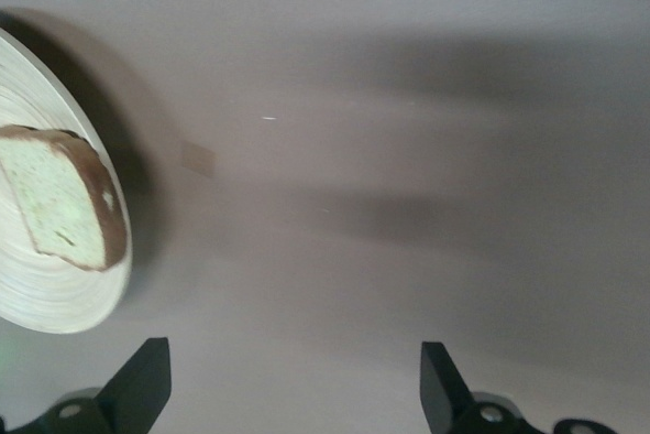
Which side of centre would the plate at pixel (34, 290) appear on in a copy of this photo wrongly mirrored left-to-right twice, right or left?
left
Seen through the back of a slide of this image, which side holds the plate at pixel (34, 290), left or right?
right
